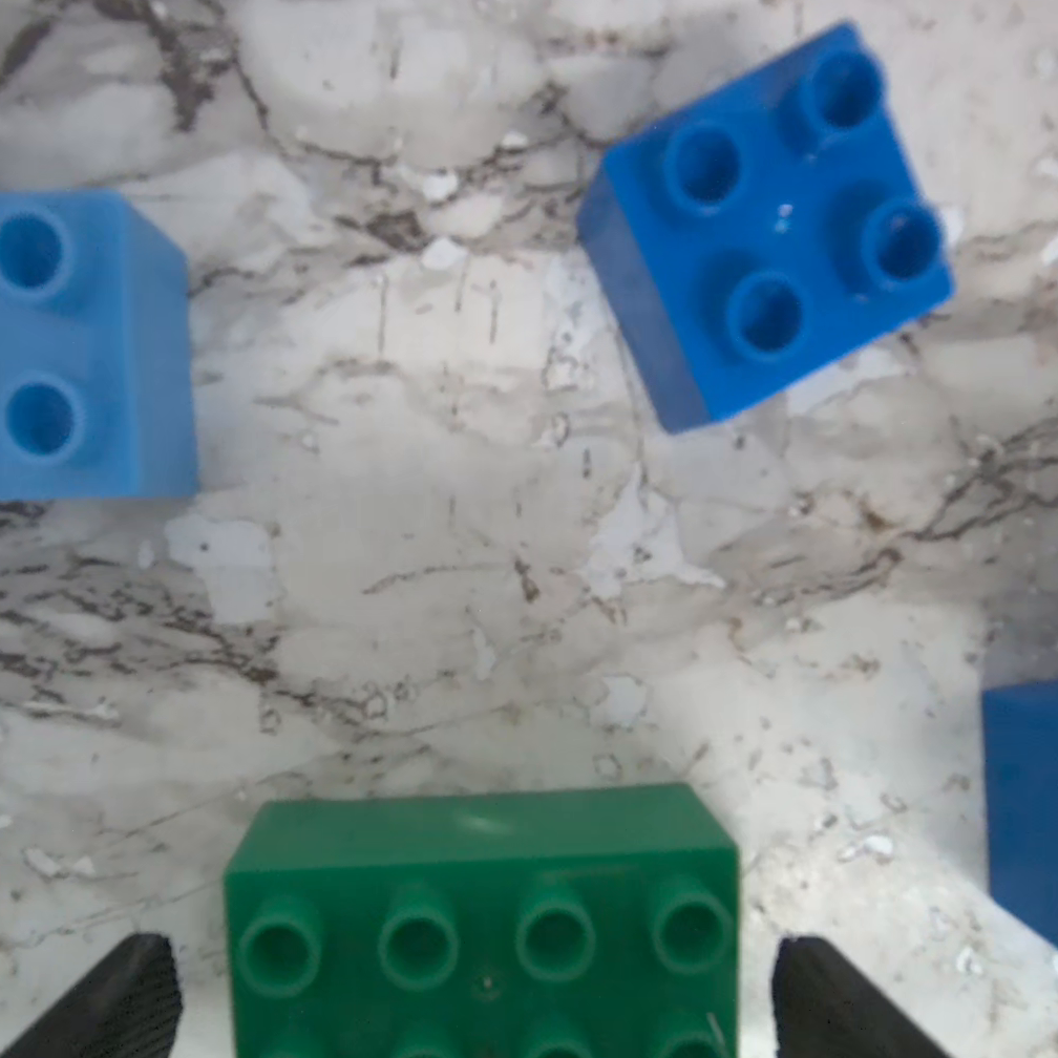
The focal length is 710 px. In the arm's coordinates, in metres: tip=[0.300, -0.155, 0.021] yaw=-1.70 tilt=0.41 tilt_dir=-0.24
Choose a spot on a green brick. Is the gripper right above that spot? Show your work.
Green brick: pixel (480, 955)
Going straight down, the gripper lands at: (466, 965)
Error right in the image ~ 0.001 m
Error up in the image ~ 0.006 m
Image right, in the arm's axes = (cos(yaw), sin(yaw)) = (cos(-1.70), sin(-1.70)) = (-0.129, -0.992)
Image up, in the arm's axes = (-sin(yaw), cos(yaw)) = (0.992, -0.129)
Move = error right * image right + error up * image up = 0.001 * (-0.129, -0.992) + 0.006 * (0.992, -0.129) = (0.006, -0.002) m
Target = tip + move = (0.300, -0.155) + (0.006, -0.002) = (0.306, -0.157) m
Distance to move = sqrt(0.006**2 + (-0.002)**2) = 0.006 m
Lined up (within 0.02 m)? 0.006 < 0.02, so yes
